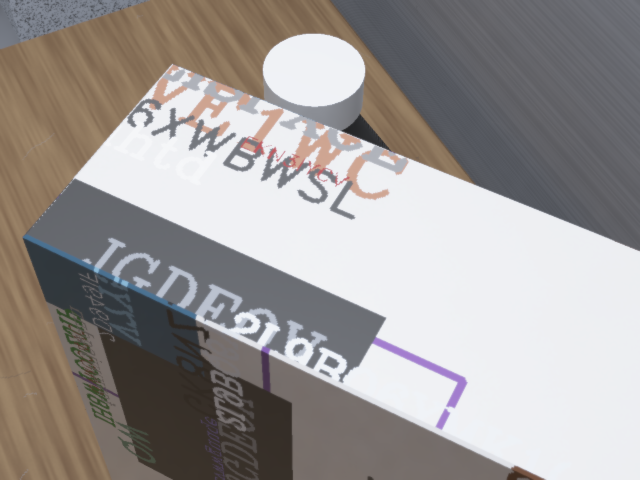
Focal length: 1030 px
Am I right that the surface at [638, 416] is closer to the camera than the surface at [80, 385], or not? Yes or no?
Yes

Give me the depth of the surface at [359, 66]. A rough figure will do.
30 cm from the camera.

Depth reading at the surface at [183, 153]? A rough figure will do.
25 cm.

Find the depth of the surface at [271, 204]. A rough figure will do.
24 cm or so.

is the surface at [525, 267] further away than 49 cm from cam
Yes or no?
No

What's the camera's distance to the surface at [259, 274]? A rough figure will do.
I'd say 23 cm.

